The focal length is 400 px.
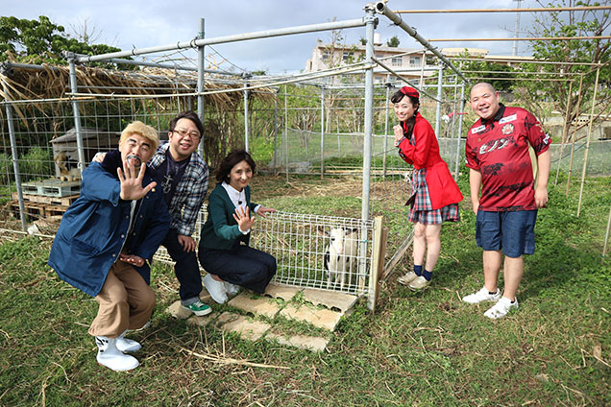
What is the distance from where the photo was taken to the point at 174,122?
3109 mm

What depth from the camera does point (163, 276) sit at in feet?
13.6

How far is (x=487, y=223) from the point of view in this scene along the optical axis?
3.41 meters

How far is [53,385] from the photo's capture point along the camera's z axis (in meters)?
2.55

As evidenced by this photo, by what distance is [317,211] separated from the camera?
21.9ft

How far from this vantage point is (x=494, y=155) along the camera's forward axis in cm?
328

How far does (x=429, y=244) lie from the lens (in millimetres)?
3812

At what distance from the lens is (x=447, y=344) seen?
3.00m

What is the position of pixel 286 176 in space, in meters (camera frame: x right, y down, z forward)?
(-0.48, -0.70, 10.25)

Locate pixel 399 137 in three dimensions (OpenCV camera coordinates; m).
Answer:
(0.83, -0.58, 3.55)

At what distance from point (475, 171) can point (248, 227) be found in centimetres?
205

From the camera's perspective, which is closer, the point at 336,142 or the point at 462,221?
the point at 462,221

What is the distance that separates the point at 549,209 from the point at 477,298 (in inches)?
149

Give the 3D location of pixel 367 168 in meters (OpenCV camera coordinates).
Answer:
(0.48, -0.27, 3.14)

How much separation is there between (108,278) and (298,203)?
16.2 ft

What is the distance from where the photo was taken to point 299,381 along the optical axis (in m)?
2.58

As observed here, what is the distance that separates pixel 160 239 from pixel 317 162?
897 centimetres

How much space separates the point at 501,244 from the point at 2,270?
16.5 feet

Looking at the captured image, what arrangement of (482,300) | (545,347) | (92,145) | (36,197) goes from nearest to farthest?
(545,347), (482,300), (36,197), (92,145)

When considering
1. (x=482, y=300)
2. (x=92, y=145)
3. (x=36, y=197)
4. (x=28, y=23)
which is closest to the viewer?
(x=482, y=300)

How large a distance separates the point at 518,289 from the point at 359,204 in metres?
3.69

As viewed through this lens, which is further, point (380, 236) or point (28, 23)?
point (28, 23)

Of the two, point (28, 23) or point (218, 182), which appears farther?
point (28, 23)
